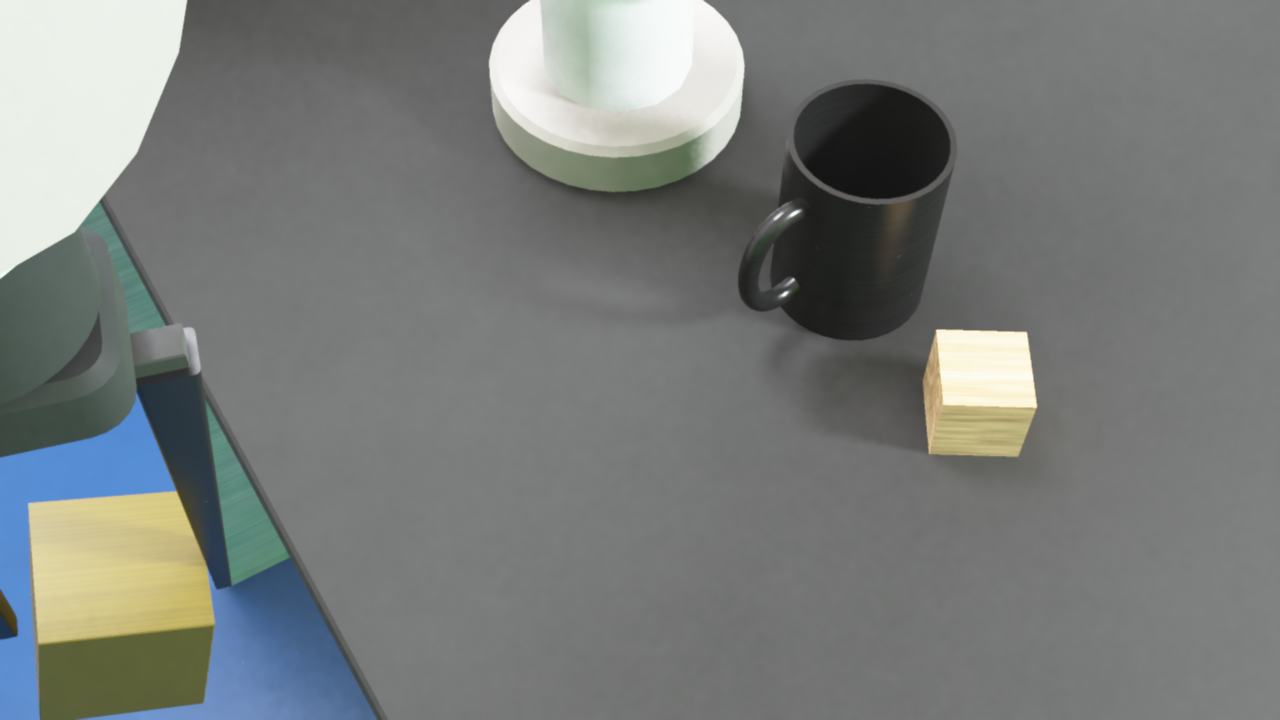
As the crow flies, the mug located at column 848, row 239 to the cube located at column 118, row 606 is 15 inches.
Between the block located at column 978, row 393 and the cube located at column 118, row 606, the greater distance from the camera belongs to the block.
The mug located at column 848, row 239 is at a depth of 29 inches.
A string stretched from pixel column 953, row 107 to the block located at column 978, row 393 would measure 9 inches.
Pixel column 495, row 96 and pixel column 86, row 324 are 20 inches apart.
